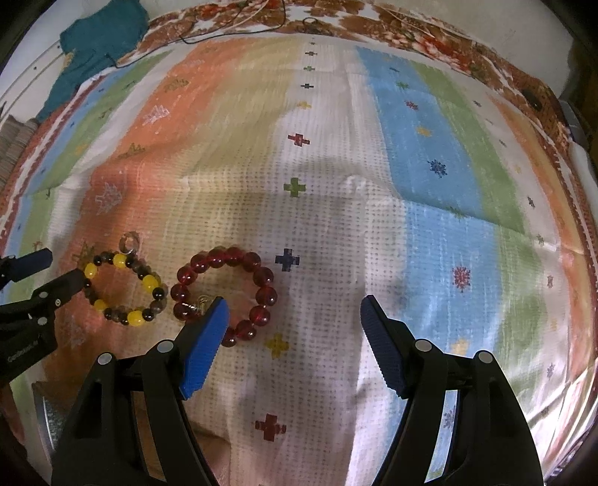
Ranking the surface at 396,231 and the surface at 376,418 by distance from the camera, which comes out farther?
The surface at 396,231
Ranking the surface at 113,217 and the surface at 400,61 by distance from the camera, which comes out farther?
The surface at 400,61
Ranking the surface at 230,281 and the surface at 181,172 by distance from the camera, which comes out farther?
The surface at 181,172
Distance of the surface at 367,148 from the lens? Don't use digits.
Nineteen centimetres
